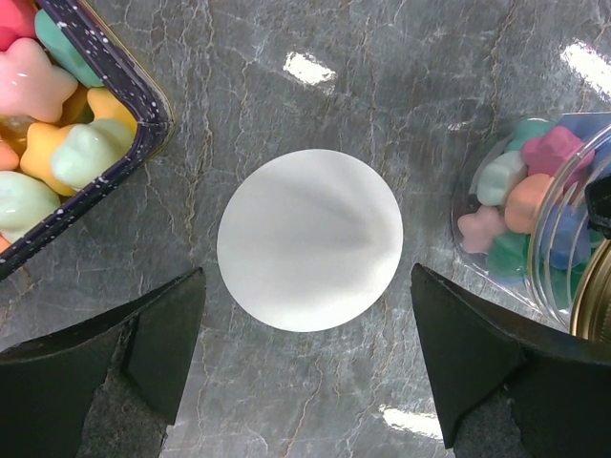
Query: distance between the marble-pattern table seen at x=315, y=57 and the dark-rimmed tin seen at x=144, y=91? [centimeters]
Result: 7.5
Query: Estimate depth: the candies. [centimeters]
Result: 14.2
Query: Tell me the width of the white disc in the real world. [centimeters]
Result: 8.1
